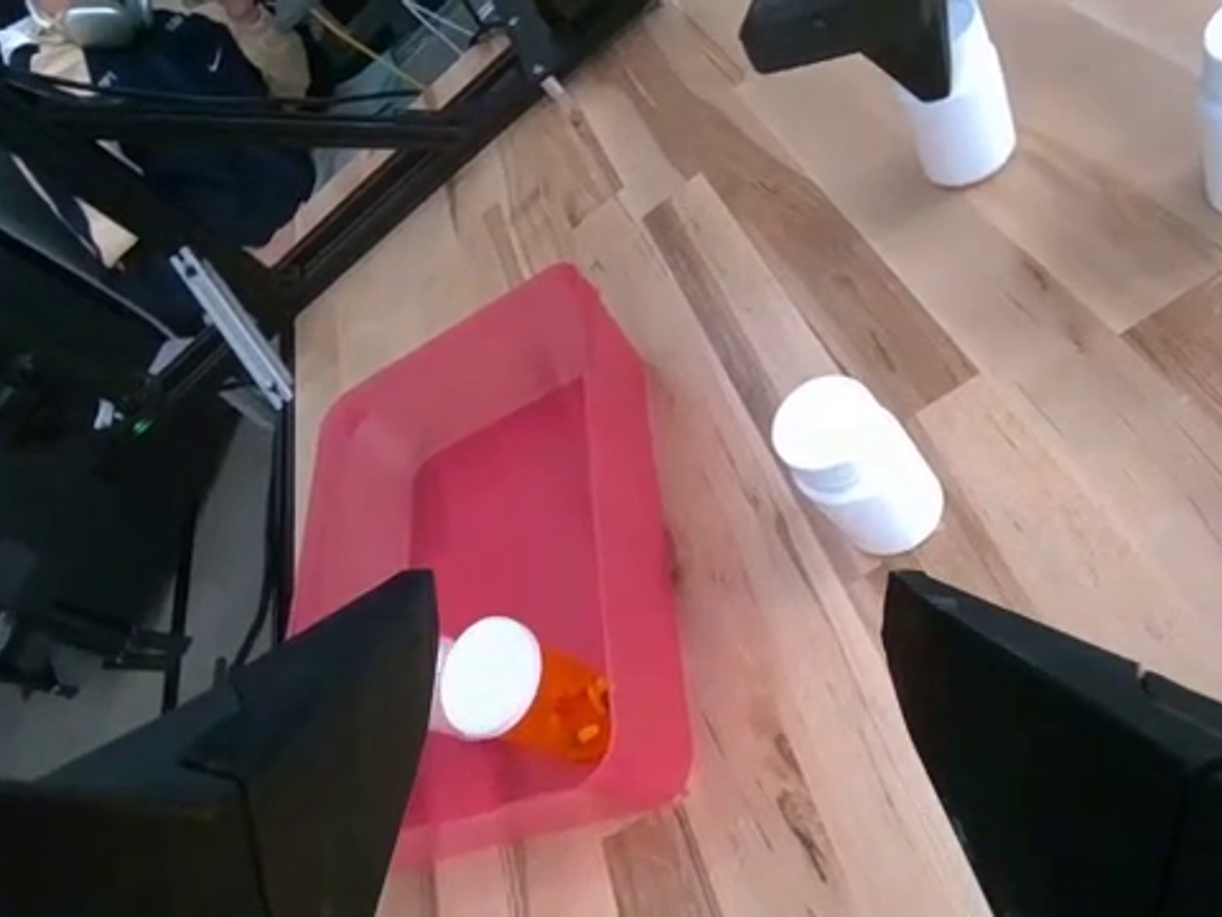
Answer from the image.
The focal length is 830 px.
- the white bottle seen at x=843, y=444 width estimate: 37 millimetres.
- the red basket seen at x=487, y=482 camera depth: 474 millimetres.
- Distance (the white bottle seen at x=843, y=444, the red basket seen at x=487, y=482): 253 millimetres.
